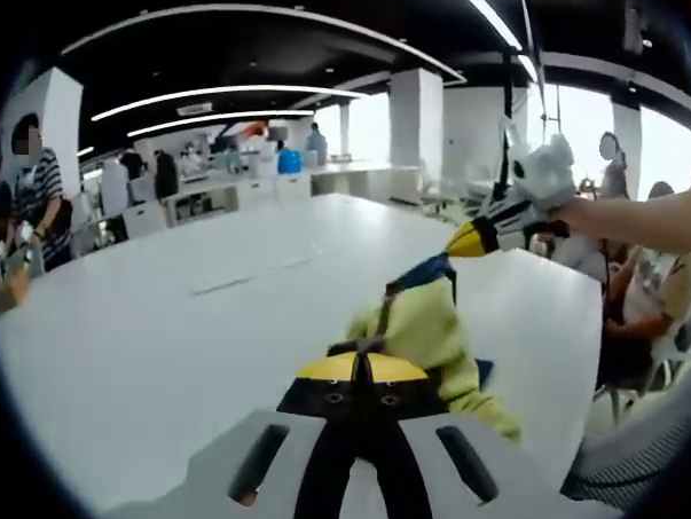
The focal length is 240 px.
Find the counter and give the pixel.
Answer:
[155,327]

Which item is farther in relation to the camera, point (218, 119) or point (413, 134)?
point (218, 119)

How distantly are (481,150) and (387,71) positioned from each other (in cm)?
248.3

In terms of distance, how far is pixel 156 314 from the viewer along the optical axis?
33.3cm

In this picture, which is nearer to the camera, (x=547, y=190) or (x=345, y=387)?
(x=345, y=387)

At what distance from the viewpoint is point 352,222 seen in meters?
0.77

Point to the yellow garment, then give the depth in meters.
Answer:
(431,337), 0.197 meters

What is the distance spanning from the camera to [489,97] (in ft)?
10.47

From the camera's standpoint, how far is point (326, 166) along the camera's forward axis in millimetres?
3327

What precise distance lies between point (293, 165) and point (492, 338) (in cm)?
259.0

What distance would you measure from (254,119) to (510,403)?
6.76 m

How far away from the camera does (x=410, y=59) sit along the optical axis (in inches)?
120.00

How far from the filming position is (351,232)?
2.264ft

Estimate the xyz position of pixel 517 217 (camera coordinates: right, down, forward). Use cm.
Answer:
(20.2, -4.9, 23.1)

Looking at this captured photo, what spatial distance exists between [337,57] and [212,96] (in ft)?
10.10

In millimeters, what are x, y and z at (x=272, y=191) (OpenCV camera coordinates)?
(-726, -656, 2251)

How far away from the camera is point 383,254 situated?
1.790 ft

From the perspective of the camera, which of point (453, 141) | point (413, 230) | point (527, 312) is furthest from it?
point (453, 141)

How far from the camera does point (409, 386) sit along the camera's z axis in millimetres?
83
